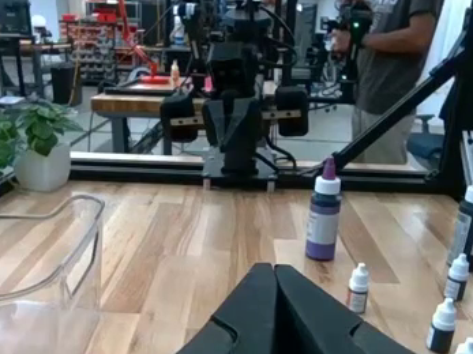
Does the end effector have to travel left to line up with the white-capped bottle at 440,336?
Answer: Nope
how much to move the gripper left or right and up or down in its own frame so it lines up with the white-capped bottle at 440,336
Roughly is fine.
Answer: 17 cm right / 18 cm down
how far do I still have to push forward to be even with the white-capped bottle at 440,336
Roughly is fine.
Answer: Roughly 23 cm
